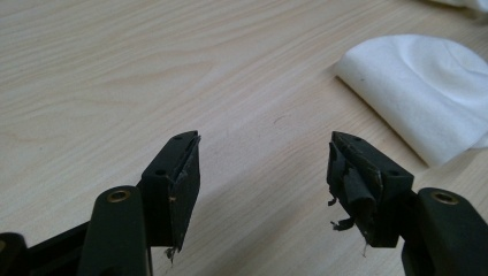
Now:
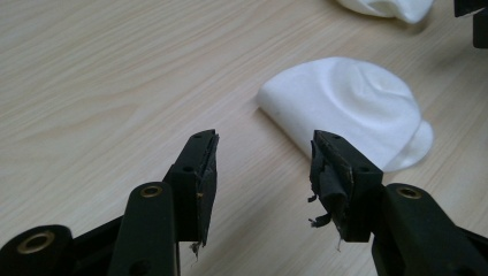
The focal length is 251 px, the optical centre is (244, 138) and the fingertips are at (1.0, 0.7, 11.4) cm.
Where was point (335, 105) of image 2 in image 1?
[420, 77]
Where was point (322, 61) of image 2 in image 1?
[401, 36]
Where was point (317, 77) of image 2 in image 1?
[398, 50]
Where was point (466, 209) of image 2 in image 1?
out of view
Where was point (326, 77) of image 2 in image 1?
[406, 52]
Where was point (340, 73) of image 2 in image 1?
[423, 47]
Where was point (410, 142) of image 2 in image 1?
out of view
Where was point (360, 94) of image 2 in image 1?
[448, 68]
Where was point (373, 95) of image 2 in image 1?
[461, 70]
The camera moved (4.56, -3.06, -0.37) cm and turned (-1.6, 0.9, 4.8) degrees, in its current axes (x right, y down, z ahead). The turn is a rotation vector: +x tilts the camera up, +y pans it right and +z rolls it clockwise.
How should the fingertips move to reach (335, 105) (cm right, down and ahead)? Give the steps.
Same point in image 1: (420, 77)
Lens distortion: small
With the camera's turn undone = (420, 77) rotated by (1.6, -0.9, -4.8) degrees = (410, 56)
Disparity in x = 410 - 335 = 75 px
Pixels from centre = 410 - 244 = 166 px
Depth = (focal length * move right - pixels from centre * move ahead) / disparity = (251 * 4.56 - 166 * (-0.37)) / 75 = (1144.56 - (-61.42)) / 75 = 1205.98 / 75 = 16.1 cm
Right of the camera = (x - centre x) * depth / focal length = (335 - 244) * 16.1 / 251 = 5.8 cm
Down from the camera = (y - centre y) * depth / focal length = (105 - 138) * 16.1 / 251 = -2.1 cm
From the fingertips = (right, down, depth) - fingertips = (5.8, -2.1, 16.1) - (1.0, 0.7, 11.4) = (4.8, -2.8, 4.7) cm
Between the fingers? no
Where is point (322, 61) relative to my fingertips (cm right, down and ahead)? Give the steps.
Same point in image 1: (401, 36)
Lens distortion: small
With the camera's turn undone = (401, 36) rotated by (1.6, -0.9, -4.8) degrees = (388, 16)
Disparity in x = 388 - 322 = 66 px
Pixels from centre = 388 - 244 = 144 px
Depth = (focal length * move right - pixels from centre * move ahead) / disparity = (251 * 4.56 - 144 * (-0.37)) / 66 = (1144.56 - (-53.28)) / 66 = 1197.84 / 66 = 18.1 cm
Right of the camera = (x - centre x) * depth / focal length = (322 - 244) * 18.1 / 251 = 5.6 cm
Down from the camera = (y - centre y) * depth / focal length = (61 - 138) * 18.1 / 251 = -5.6 cm
From the fingertips = (right, down, depth) - fingertips = (5.6, -5.6, 18.1) - (1.0, 0.7, 11.4) = (4.6, -6.3, 6.7) cm
Between the fingers? no
